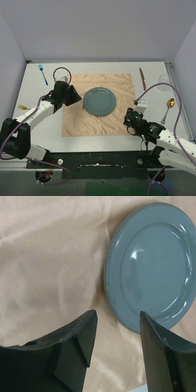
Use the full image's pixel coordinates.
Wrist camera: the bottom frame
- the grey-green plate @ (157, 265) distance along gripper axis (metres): 0.134
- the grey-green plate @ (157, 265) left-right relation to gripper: right
